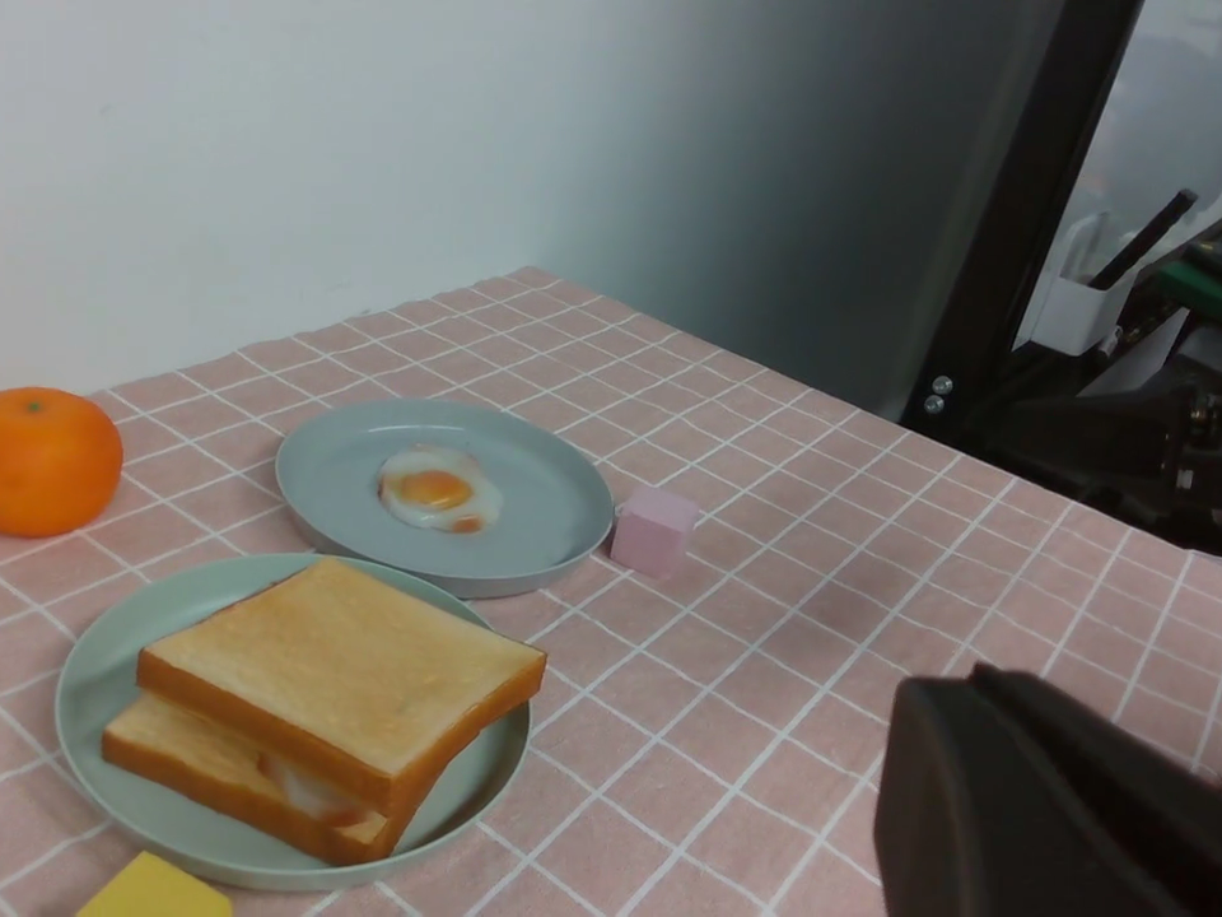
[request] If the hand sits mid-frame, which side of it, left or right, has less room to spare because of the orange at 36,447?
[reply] left
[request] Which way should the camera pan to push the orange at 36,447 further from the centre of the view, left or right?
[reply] right
